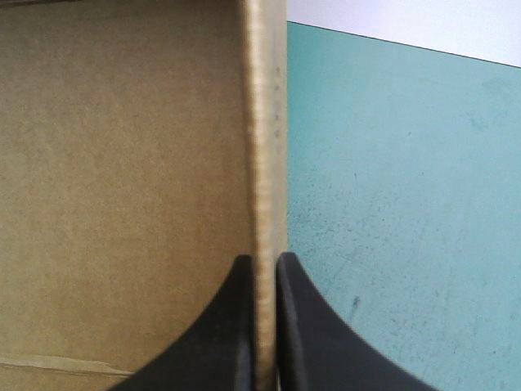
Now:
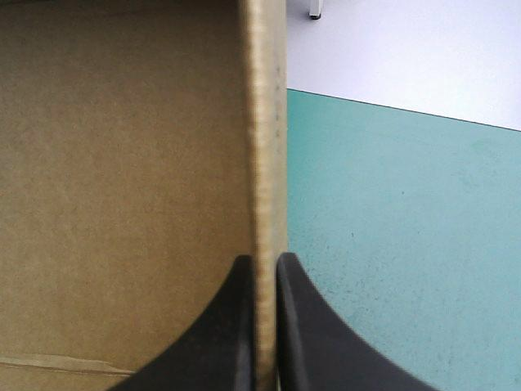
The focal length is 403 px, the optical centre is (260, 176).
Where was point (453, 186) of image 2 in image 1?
[462, 126]
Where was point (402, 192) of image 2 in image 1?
[409, 133]
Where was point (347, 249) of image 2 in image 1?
[349, 189]
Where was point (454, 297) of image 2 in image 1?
[455, 236]
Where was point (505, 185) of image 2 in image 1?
[516, 126]
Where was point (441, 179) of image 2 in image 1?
[449, 119]
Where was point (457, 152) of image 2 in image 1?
[468, 92]
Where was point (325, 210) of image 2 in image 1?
[329, 150]
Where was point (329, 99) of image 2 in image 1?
[336, 34]
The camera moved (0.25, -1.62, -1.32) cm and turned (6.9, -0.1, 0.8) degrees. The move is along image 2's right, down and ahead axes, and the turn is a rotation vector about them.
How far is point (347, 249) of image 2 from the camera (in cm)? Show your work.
Match in image 1: (349, 189)
Lens distortion: small
With the camera's turn undone = (349, 189) rotated by (-6.9, 0.1, -0.8) degrees = (351, 237)
Shift in y = 237 − 249 = -12 px
Pixels from centre = 237 − 176 = 61 px
Depth = (focal length × move down − pixels from centre × move ahead) ÷ shift = (403 × (-1.62) − 61 × (-1.32)) ÷ (-12) = (-652.86 − (-80.52)) ÷ (-12) = -572.34 ÷ (-12) = 47.7 cm
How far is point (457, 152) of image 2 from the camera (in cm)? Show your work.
Match in image 1: (468, 92)
Lens distortion: small
With the camera's turn undone = (468, 92) rotated by (-6.9, 0.1, -0.8) degrees = (464, 139)
Shift in y = 139 − 152 = -13 px
Pixels from centre = 139 − 176 = -37 px
Depth = (focal length × move down − pixels from centre × move ahead) ÷ shift = (403 × (-1.62) − (-37) × (-1.32)) ÷ (-13) = (-652.86 − 48.84) ÷ (-13) = -701.7 ÷ (-13) = 54.0 cm
